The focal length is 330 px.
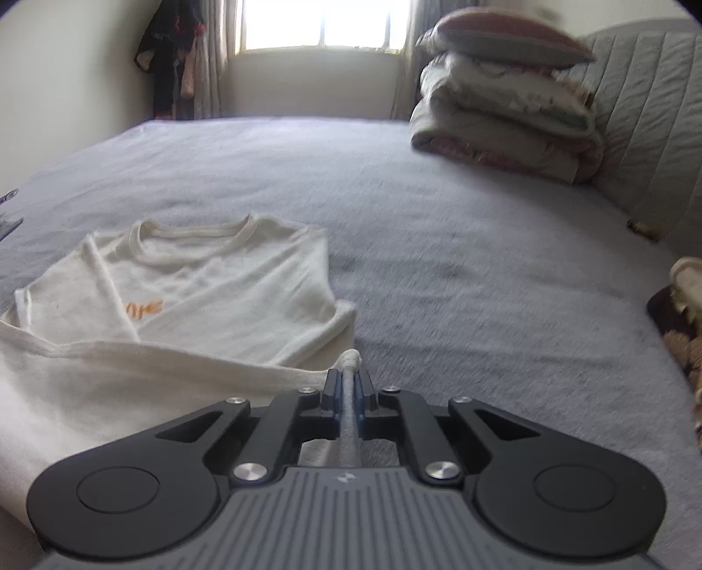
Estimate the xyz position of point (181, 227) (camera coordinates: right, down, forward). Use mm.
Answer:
(-199, -85, 355)

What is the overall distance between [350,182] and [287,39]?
2.430m

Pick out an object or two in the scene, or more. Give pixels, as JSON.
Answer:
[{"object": "padded headboard", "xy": [650, 132]}, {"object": "pink pillow", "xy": [507, 35]}]

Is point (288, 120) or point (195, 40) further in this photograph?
point (195, 40)

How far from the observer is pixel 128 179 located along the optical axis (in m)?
0.559

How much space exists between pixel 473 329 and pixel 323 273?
12.4cm

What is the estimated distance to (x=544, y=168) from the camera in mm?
700

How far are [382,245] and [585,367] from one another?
0.227m

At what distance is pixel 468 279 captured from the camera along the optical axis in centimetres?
29.1

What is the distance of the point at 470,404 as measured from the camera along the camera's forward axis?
89mm

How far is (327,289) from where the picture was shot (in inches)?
9.23

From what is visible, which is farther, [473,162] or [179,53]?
[179,53]

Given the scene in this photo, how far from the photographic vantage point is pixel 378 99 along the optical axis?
2140 mm

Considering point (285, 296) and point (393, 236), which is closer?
point (285, 296)

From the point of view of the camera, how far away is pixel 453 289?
0.905ft

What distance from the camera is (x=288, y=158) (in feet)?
2.133

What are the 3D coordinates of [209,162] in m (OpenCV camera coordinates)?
(-0.304, -0.304, 0.643)

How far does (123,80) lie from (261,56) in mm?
1103
